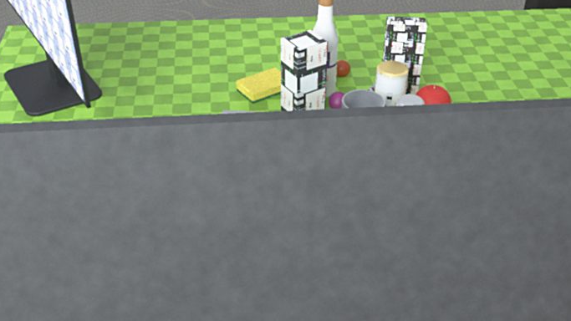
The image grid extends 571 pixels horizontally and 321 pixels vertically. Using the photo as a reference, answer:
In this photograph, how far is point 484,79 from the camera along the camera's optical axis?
174.3 cm

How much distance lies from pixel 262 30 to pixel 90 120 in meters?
1.086

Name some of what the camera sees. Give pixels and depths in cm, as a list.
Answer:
- ball [336,99]: 160.3 cm
- box [303,72]: 149.8 cm

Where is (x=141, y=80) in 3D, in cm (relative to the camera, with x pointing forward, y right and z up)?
(173.0, -33.4, 18.6)

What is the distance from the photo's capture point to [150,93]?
5.531 ft

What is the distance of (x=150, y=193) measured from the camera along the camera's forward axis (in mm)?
959

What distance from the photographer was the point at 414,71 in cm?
163.2

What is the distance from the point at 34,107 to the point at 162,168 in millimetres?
794

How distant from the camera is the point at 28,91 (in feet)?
5.477

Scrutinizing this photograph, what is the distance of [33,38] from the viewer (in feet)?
6.196

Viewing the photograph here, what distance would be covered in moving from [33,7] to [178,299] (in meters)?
0.814

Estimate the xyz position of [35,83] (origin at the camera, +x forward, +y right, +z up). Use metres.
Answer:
(1.698, -0.568, 0.175)

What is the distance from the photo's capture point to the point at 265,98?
1.664 meters

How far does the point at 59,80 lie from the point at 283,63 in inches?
20.75

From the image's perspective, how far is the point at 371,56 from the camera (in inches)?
72.05

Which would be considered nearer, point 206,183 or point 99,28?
point 206,183

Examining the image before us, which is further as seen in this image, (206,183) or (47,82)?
(47,82)
